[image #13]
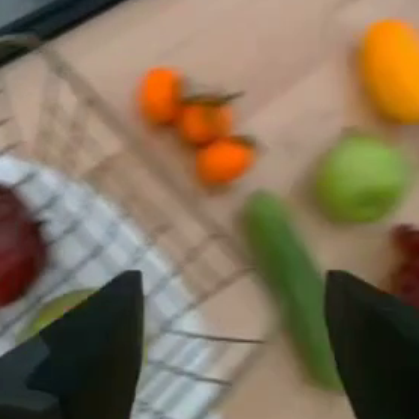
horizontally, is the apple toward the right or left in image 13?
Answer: Right
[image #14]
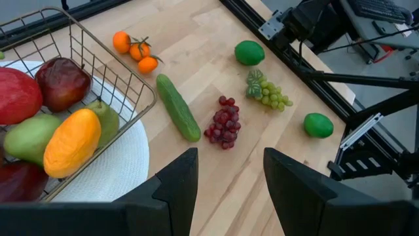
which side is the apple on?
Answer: Left
